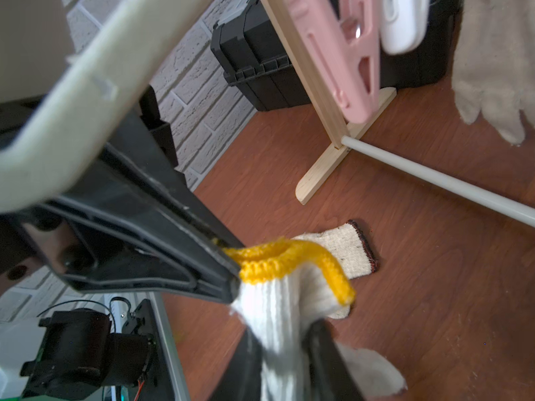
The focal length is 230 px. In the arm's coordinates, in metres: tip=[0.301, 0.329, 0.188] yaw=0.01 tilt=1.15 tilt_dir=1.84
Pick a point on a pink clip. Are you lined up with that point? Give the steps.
Pink clip: pixel (342, 45)
Spot straight below the gripper: (288, 325)
Offset right in the picture ≈ 0.051 m
Offset up in the picture ≈ 0.081 m
Picture right, in the arm's axes = (cos(yaw), sin(yaw)) = (cos(0.01), sin(0.01)) = (1.000, 0.010)
Picture up, in the arm's axes = (-sin(yaw), cos(yaw)) = (-0.010, 1.000)
Move = offset right × picture right + offset up × picture up = 0.051 × (1.000, 0.010) + 0.081 × (-0.010, 1.000) = (0.050, 0.082) m
Target = tip + move = (0.301, 0.329) + (0.050, 0.082) = (0.351, 0.411) m
Length of the move = √(0.050² + 0.082²) = 0.096 m
Lined up (within 0.02 m)? 0.096 ≥ 0.02, so no
